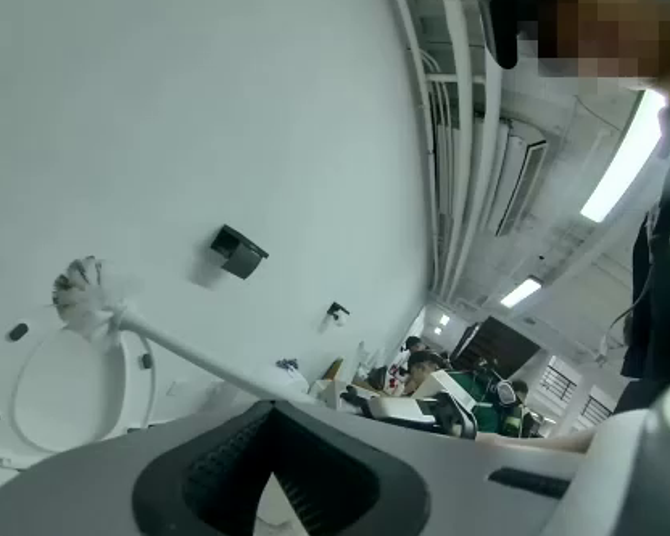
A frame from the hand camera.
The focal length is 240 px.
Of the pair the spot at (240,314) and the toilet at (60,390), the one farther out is the spot at (240,314).
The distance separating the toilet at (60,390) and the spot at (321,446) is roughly 2 ft.
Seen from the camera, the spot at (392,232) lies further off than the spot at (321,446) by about 6 ft.
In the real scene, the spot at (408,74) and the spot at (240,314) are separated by 6 ft, point to point.
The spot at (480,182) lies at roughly 6 ft from the camera.
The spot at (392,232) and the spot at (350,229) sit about 2 ft from each other.
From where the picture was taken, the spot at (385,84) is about 4 ft away.
